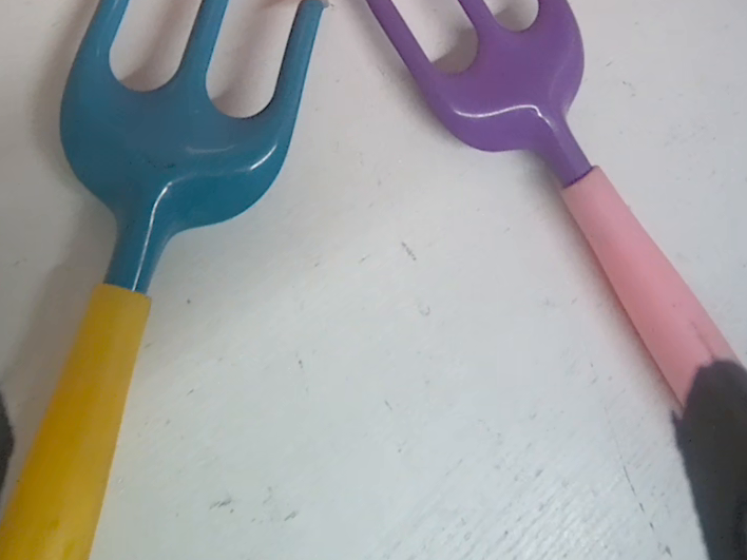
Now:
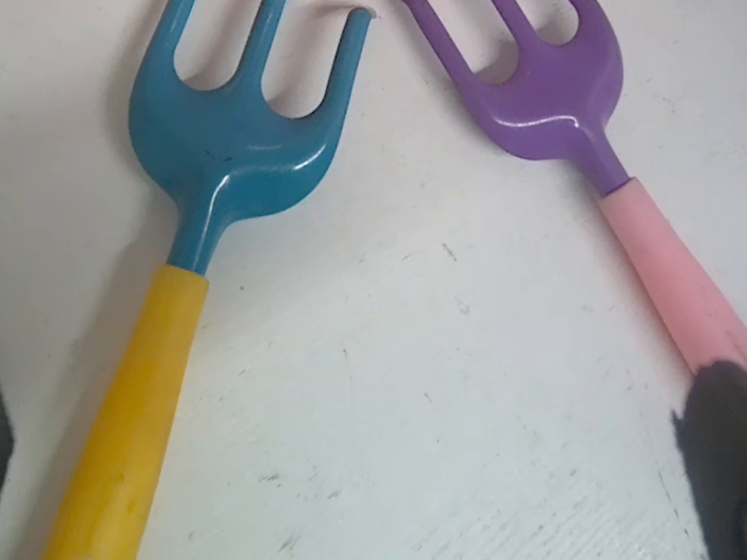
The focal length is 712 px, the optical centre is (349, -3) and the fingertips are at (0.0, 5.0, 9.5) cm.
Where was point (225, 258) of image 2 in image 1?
[169, 271]
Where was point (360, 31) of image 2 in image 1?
[312, 21]
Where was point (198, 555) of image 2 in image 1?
out of view
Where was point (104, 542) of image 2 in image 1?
out of view
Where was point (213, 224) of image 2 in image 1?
[155, 235]
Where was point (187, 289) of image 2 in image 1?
[127, 308]
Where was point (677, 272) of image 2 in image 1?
[641, 262]
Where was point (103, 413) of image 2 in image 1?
[36, 451]
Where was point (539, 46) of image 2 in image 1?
[498, 33]
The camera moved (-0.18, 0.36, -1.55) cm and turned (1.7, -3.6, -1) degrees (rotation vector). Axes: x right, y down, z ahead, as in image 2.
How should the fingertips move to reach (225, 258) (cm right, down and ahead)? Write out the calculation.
Same point in image 1: (169, 271)
Lens distortion: small
Corrected for the turn = (169, 271) rotated by (-1.7, 3.6, 1) degrees = (209, 289)
Parallax in y = 289 - 258 = 31 px
Pixels from centre = 289 - (-3) = 292 px
Depth = (focal length * move down - pixels from centre * move ahead) / parallax = (712 * 0.36 - 292 * (-1.55)) / 31 = (256.32 - (-452.6)) / 31 = 708.92 / 31 = 22.9 cm
Right of the camera ~ -4.0 cm
Down from the camera ~ 7.9 cm
From the fingertips = (right, down, depth) - fingertips = (-4.0, 7.9, 22.9) - (0.0, 5.0, 9.5) = (-4.0, 2.9, 13.4) cm
Would the fingertips close on that exact spot? no
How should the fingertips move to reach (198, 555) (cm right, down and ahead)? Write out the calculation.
Same point in image 1: out of view, so can't triangulate
Depth by eye ~ 20.2 cm
Right of the camera ~ -4.3 cm
Down from the camera ~ 14.9 cm
From the fingertips = (right, down, depth) - fingertips = (-4.3, 14.9, 20.2) - (0.0, 5.0, 9.5) = (-4.3, 9.9, 10.7) cm
Would the fingertips close on that exact spot? no
